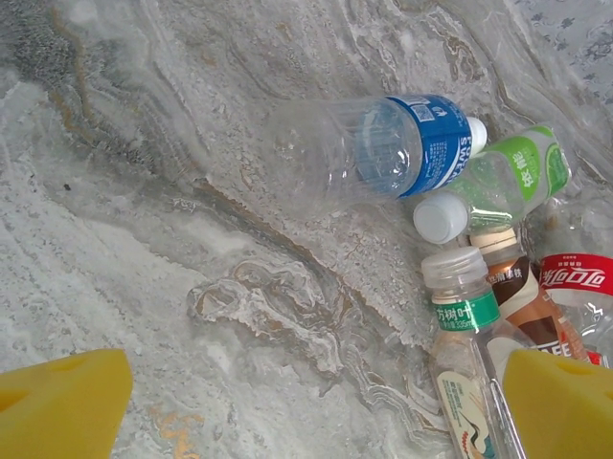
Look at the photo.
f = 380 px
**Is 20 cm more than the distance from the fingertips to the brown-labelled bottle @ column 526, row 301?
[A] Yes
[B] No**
[B]

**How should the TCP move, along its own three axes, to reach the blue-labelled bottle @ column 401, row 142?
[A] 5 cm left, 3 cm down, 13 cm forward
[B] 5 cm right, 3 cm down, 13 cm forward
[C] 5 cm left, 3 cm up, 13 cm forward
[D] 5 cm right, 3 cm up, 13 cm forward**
[D]

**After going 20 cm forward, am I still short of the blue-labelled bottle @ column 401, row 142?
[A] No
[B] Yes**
[A]

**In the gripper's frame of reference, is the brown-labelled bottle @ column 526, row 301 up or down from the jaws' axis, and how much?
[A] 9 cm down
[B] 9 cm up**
[A]

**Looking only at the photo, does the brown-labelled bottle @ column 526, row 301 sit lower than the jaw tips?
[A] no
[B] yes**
[A]

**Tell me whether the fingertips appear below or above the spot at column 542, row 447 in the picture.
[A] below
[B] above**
[B]

